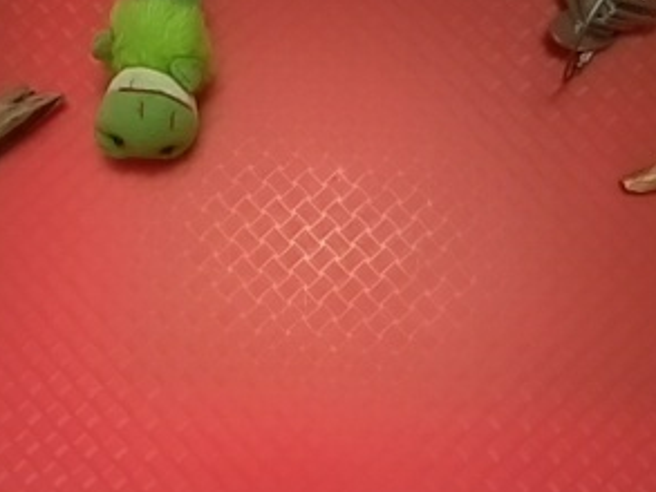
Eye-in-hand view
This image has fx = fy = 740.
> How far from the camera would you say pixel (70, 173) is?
approx. 30.3 cm
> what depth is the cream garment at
This image doesn't seem to have a cream garment in it.
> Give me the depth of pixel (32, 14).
approx. 32.0 cm
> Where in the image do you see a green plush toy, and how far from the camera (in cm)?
(153, 50), 29.0 cm
